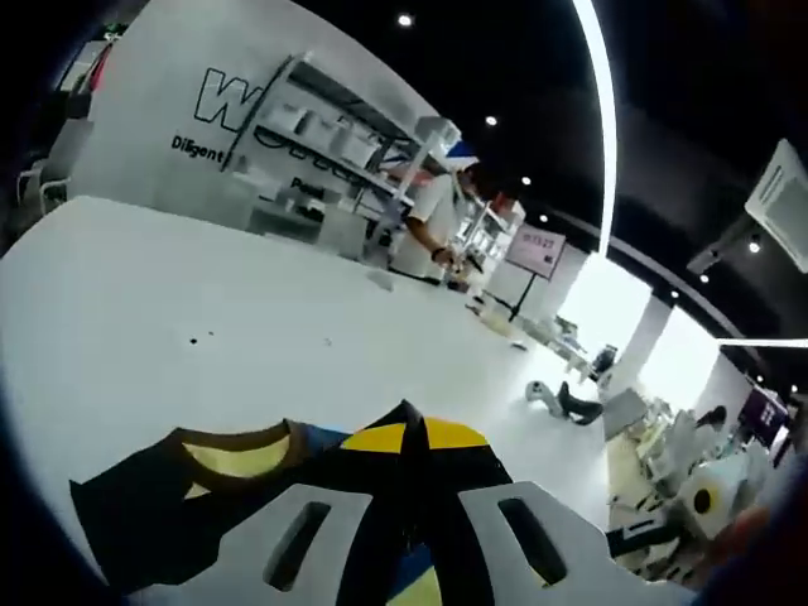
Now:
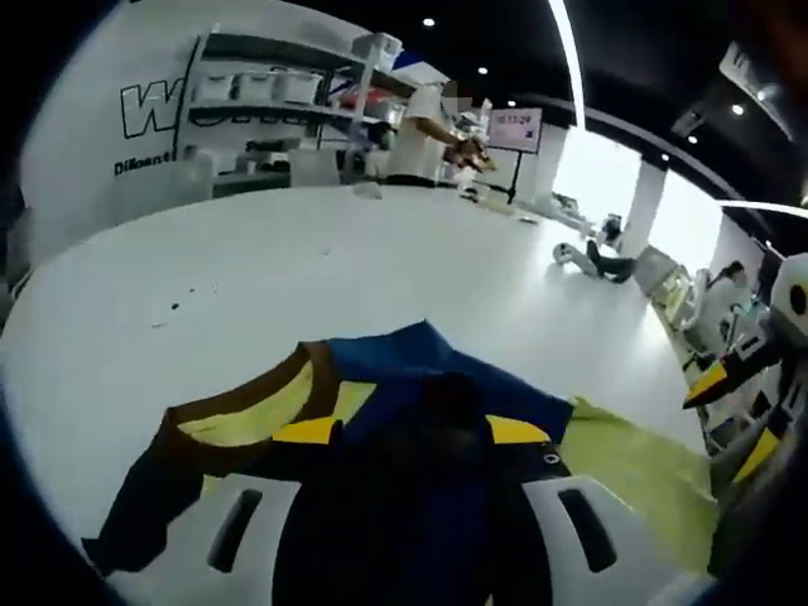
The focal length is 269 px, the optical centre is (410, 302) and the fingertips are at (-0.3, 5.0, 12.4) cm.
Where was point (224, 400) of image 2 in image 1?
[220, 440]
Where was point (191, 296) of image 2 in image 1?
[208, 338]
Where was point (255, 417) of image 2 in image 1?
[240, 460]
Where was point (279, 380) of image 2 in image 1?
[263, 441]
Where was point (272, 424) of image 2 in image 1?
[252, 469]
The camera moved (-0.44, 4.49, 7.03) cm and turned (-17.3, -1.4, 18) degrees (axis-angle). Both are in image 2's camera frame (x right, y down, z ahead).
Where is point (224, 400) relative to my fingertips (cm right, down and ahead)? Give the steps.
In image 1: (220, 440)
Lens distortion: large, but it mostly cancels out here
Corrected for the turn = (220, 440) rotated by (17.3, 1.4, -18) degrees = (285, 391)
Shift in x = 285 - 224 = 61 px
Pixels from centre = 285 - 410 = -125 px
Depth = (focal length × move right - pixels from centre × move ahead) / shift = (269 × (-0.44) - (-125) × 7.03) / 61 = (-118.36 - (-878.75)) / 61 = 760.39 / 61 = 12.5 cm
Right of the camera ≈ -11.2 cm
Down from the camera ≈ 5.9 cm
From the fingertips = (right, down, depth) - fingertips = (-11.2, 5.9, 12.5) - (-0.3, 5.0, 12.4) = (-10.9, 0.9, 0.1) cm
Between the fingers? no
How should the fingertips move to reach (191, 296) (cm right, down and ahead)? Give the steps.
In image 1: (208, 338)
Lens distortion: too large to triangulate
Depth by eye ≈ 21.8 cm
Right of the camera ≈ -23.7 cm
Down from the camera ≈ -0.7 cm
From the fingertips = (right, down, depth) - fingertips = (-23.7, -0.7, 21.8) - (-0.3, 5.0, 12.4) = (-23.4, -5.7, 9.4) cm
Between the fingers? no
